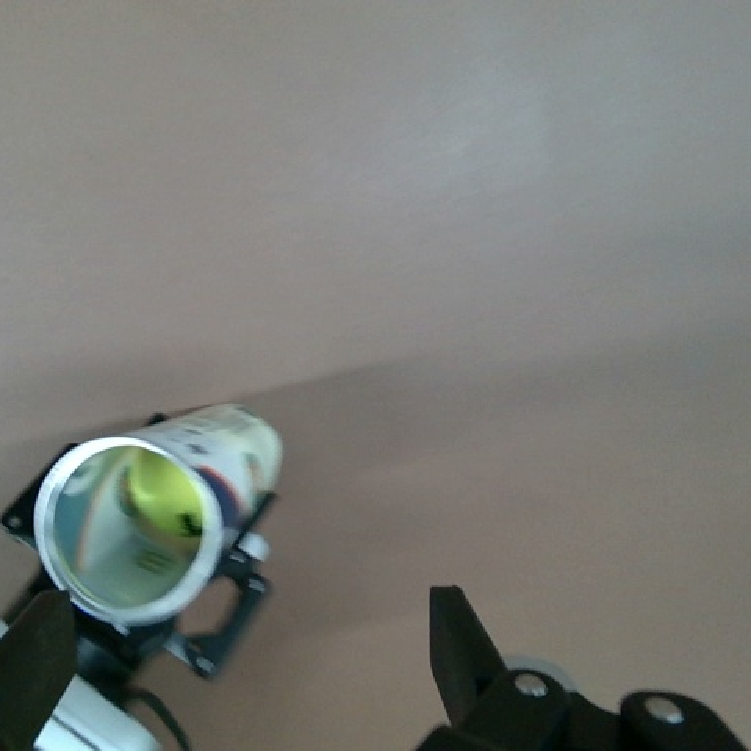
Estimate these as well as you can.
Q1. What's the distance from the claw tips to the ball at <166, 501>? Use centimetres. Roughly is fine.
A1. ~13 cm

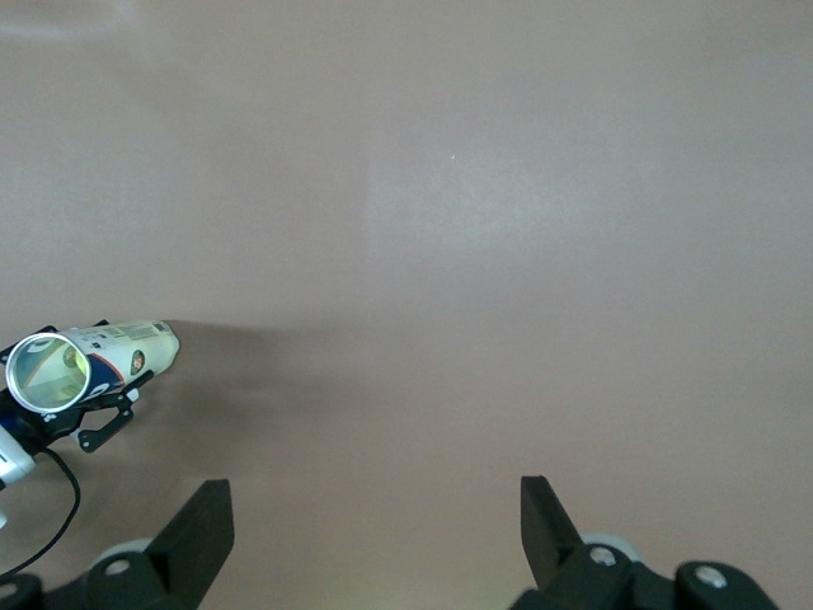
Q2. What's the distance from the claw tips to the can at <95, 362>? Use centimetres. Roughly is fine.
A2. ~42 cm

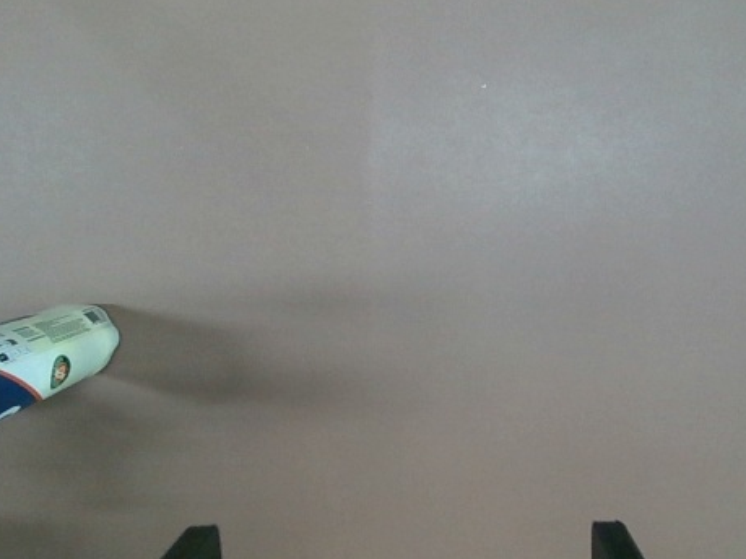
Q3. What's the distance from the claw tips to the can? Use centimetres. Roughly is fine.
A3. ~42 cm

